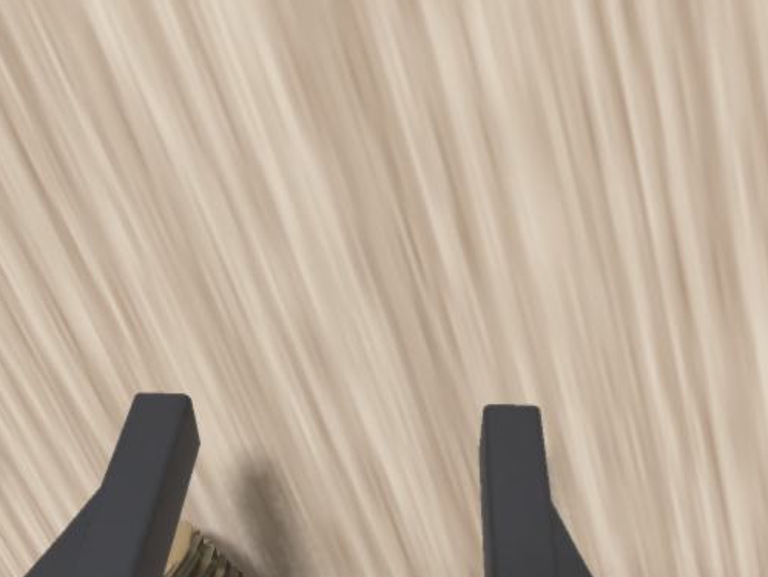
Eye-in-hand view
(1) Left/right offset of the spot at x=571, y=273 with respect to the end effector in mm? A rough figure will do. Leave out the unit. Count right as positive.
Solution: 32
(2) Would you say the spot at x=563, y=218 is less than 60 mm from the gripper's fingertips?
Solution: yes
(3) Determine if the end effector, advanced 29 mm along its pointing direction, would still be short of the spot at x=571, y=273.
Solution: no
